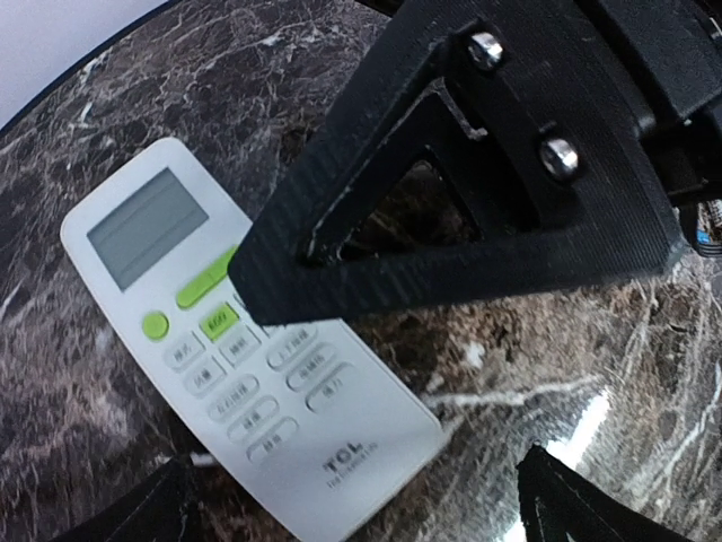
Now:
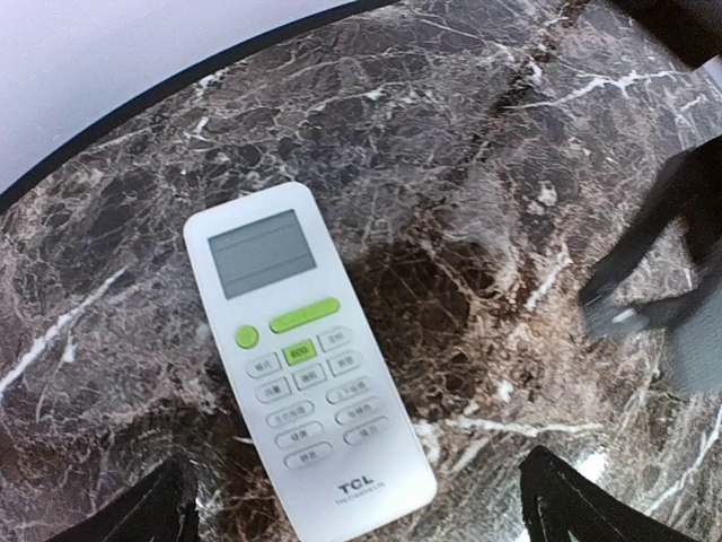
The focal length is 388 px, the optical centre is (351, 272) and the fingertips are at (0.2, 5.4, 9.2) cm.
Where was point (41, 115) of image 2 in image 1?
out of view
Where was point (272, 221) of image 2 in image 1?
[150, 189]
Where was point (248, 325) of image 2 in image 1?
[153, 311]
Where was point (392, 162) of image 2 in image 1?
[296, 106]
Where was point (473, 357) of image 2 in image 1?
[426, 319]
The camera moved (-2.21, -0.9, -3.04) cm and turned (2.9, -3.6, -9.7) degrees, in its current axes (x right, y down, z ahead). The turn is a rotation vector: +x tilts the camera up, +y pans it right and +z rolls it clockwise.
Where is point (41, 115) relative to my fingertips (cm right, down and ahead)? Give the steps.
Same point in image 1: out of view, so can't triangulate
Depth ≈ 15.9 cm
Right of the camera ≈ -17.8 cm
Down from the camera ≈ -9.0 cm
Offset = (right, down, depth) - fingertips = (-17.8, -9.0, 15.9) - (0.2, 5.4, 9.2) = (-18.0, -14.4, 6.7) cm
Between the fingers? no
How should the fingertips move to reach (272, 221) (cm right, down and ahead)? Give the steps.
Same point in image 1: (150, 189)
Lens distortion: too large to triangulate
Depth ≈ 15.0 cm
Right of the camera = (x - centre x) × depth / focal length = (272 - 351) × 15.0 / 388 = -3.1 cm
Down from the camera = (y - centre y) × depth / focal length = (221 - 272) × 15.0 / 388 = -2.0 cm
Offset = (right, down, depth) - fingertips = (-3.1, -2.0, 15.0) - (0.2, 5.4, 9.2) = (-3.3, -7.4, 5.8) cm
Between the fingers? no
